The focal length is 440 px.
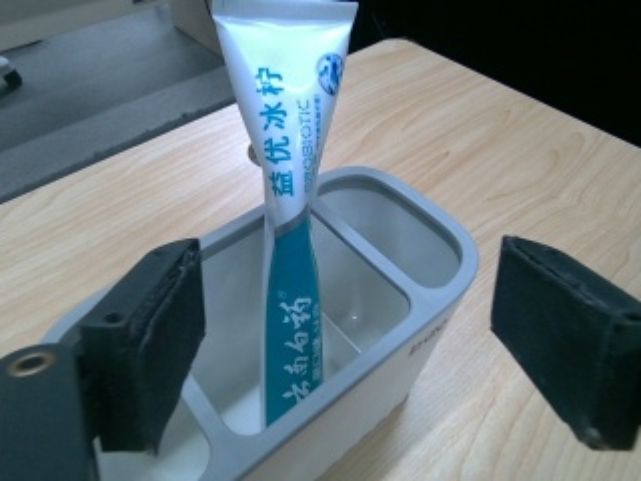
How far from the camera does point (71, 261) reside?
0.290 m

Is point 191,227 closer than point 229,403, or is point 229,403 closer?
point 229,403

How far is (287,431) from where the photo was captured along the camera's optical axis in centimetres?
11.7

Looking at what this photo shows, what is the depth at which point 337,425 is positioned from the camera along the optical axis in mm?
149

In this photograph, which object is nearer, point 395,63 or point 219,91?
point 395,63

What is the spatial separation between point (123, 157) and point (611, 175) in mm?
408

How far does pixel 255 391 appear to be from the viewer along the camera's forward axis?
23.6 cm

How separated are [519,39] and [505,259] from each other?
51.97 inches

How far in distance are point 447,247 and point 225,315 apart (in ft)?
0.323

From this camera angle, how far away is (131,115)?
4.674ft

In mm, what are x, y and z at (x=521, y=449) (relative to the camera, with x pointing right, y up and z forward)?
(102, -107, 224)

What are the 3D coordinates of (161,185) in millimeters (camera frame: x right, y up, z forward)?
(-127, 44, 341)

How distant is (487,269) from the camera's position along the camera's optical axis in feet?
0.976

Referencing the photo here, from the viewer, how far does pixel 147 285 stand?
7.6cm

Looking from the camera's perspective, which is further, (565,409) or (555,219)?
(555,219)

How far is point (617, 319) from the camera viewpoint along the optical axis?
0.221ft

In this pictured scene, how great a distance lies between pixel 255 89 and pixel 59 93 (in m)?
1.711
